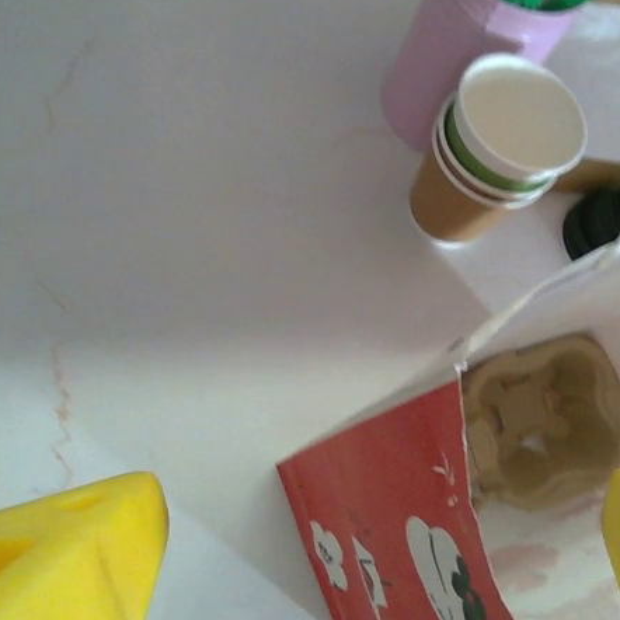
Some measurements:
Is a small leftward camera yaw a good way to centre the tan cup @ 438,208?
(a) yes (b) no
b

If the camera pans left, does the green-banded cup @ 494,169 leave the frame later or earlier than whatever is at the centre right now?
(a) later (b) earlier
b

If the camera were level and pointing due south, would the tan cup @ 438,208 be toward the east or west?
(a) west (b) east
a

